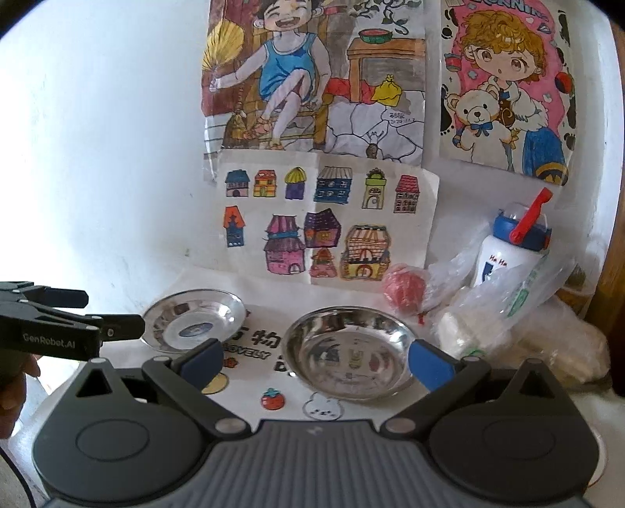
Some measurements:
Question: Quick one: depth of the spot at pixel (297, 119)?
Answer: 16.6in

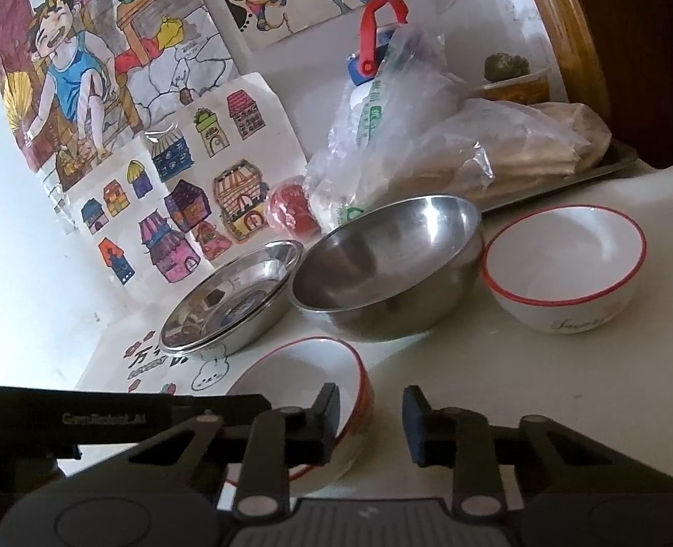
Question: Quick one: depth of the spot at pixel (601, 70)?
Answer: 11.8in

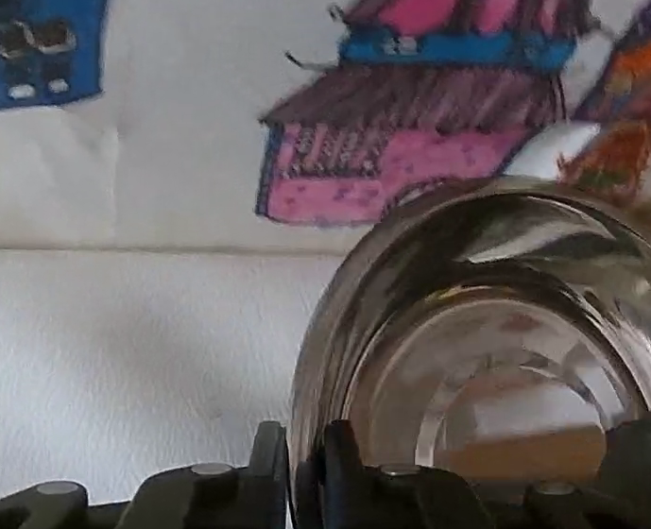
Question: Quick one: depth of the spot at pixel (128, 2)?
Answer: 5.3in

